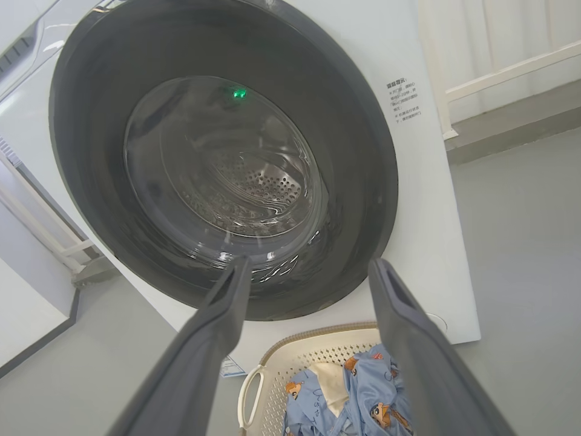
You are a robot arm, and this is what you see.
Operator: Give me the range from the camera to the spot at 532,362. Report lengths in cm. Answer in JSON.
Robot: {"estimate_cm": 46.4}
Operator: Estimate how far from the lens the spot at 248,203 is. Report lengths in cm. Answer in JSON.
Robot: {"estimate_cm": 49.8}
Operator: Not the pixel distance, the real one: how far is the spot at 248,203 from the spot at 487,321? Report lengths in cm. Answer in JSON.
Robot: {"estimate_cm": 52.1}
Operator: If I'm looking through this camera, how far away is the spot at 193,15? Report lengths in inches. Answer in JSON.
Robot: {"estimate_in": 11.9}
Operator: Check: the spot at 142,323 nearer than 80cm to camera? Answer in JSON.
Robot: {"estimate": false}
